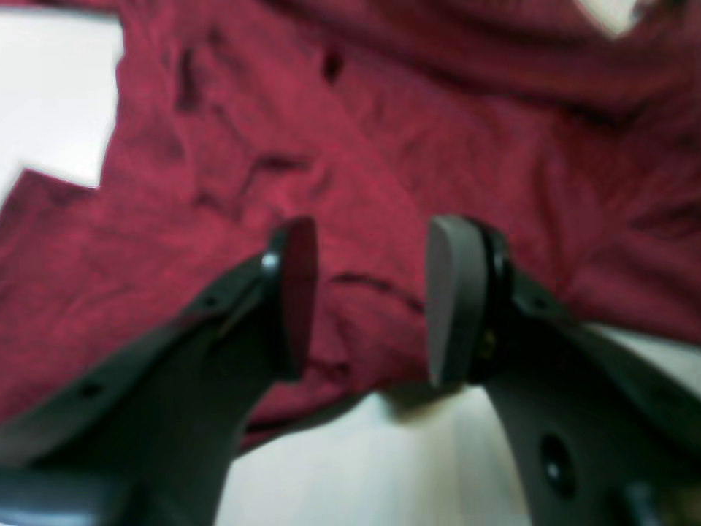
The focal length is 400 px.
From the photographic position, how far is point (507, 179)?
0.222 m

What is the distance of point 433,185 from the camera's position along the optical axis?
22.1cm

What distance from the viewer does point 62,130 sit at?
0.735 ft

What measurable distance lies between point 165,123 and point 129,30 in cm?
7.7

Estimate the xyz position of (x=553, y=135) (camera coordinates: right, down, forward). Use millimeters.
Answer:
(124, -78, 234)

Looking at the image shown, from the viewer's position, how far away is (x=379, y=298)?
19.1cm

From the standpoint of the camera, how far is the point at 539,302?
80mm

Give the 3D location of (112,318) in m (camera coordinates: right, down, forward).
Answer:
(-0.110, 0.026, 0.190)

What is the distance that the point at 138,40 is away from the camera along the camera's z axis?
0.249 m

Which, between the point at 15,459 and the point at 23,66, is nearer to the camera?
the point at 15,459

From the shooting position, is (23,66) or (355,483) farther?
(23,66)

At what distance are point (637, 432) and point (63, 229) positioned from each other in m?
0.241

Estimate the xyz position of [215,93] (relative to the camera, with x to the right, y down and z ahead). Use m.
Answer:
(-0.078, -0.098, 0.235)

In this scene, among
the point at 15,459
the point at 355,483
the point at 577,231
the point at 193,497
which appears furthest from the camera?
the point at 577,231

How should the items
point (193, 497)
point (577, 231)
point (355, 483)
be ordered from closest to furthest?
point (193, 497)
point (355, 483)
point (577, 231)

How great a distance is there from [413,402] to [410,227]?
0.290 ft

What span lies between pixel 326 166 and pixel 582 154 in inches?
6.03

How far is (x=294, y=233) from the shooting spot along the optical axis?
0.100 metres

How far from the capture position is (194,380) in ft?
0.231

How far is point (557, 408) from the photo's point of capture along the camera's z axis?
69 millimetres

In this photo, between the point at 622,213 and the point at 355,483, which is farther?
the point at 622,213

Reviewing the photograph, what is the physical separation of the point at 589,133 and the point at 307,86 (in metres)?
0.176

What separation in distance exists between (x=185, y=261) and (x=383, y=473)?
0.445ft
